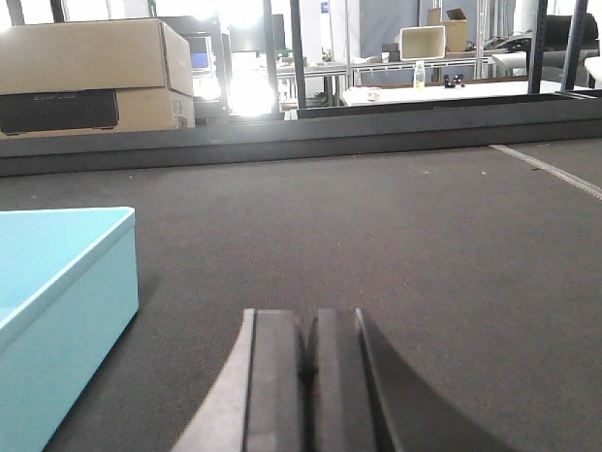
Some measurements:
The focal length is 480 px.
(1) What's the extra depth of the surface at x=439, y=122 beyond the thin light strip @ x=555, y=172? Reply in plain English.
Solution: 0.183 m behind.
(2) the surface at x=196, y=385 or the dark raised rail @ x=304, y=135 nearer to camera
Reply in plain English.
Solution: The surface at x=196, y=385 sits closer.
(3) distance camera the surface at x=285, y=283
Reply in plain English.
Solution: It's roughly 0.484 m from the lens.
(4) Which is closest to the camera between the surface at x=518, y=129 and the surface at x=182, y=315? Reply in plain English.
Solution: The surface at x=182, y=315 is nearer the lens.
